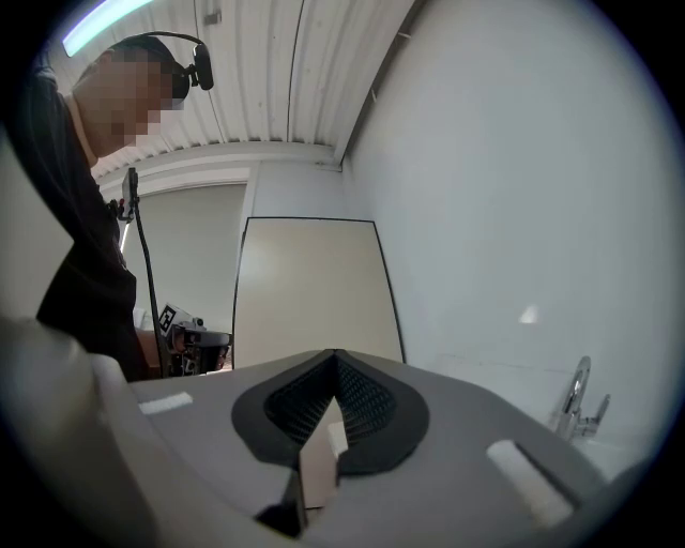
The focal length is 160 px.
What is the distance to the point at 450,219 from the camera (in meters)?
0.570

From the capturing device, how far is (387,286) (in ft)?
3.286

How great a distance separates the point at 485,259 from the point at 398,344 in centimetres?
65.1

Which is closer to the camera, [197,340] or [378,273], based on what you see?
[197,340]

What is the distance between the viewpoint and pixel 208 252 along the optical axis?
4.681 feet

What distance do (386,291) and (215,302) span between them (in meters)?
1.596

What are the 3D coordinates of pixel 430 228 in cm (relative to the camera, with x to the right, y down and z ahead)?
(42.9, -20.2, 67.8)

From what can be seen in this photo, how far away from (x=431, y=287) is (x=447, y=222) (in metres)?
0.297

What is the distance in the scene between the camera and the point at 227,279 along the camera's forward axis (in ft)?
4.747

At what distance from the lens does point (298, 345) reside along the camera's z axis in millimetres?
765

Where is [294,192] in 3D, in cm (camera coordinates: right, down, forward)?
(-44.5, -81.7, 152.7)

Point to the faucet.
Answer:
(578, 402)

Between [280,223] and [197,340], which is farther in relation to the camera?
[280,223]

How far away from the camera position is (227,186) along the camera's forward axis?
61.54 inches

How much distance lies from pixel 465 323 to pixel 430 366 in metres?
0.299

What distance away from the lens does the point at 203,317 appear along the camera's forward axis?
132.6cm

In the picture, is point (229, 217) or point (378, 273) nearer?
point (378, 273)

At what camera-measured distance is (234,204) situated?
5.130 ft
